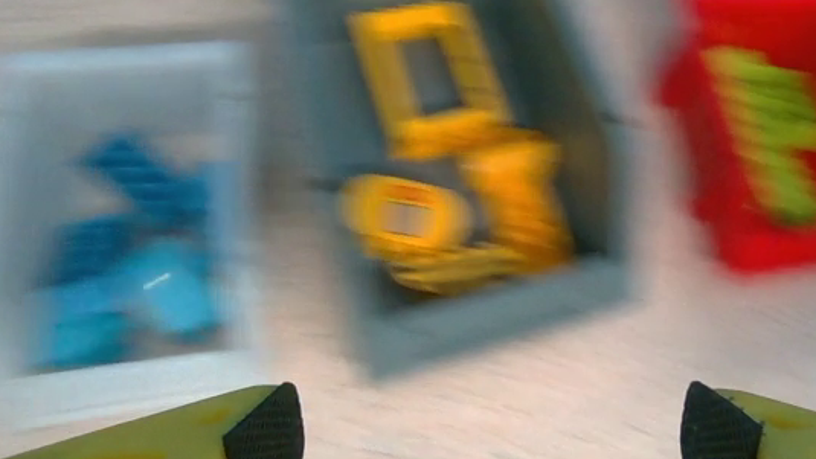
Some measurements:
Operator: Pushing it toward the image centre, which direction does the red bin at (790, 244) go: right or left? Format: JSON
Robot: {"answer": "left"}
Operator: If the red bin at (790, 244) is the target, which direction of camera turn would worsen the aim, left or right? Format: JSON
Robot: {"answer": "left"}
